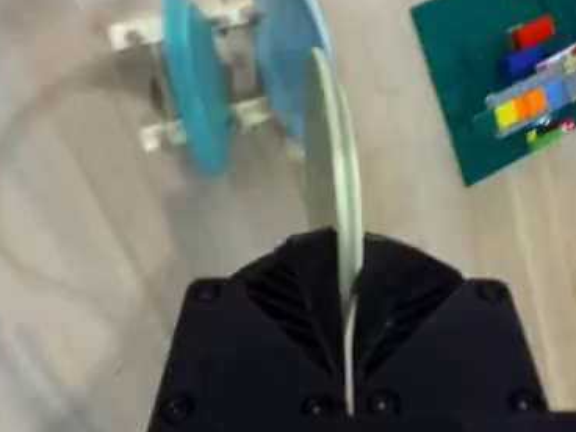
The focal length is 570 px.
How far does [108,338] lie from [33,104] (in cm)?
17.9

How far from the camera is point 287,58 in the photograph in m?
0.356

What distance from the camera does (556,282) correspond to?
21.66 inches

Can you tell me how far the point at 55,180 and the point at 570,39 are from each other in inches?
16.77

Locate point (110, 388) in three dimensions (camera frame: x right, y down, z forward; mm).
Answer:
(-137, 135, 463)

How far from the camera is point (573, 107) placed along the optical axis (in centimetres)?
48.8

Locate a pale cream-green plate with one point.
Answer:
(340, 202)

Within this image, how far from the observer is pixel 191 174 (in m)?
0.430

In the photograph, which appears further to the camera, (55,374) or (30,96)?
(55,374)

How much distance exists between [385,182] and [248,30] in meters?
0.164

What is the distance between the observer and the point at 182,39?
0.302 metres

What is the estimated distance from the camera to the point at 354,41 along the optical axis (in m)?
0.432

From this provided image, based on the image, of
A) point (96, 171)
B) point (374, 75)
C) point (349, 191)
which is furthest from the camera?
point (374, 75)

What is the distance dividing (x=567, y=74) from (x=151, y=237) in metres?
0.330

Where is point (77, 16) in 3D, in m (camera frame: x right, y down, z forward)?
(-0.135, -0.129, 0.383)

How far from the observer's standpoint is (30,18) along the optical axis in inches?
14.84

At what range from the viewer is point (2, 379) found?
439 millimetres

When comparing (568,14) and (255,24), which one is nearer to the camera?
(255,24)
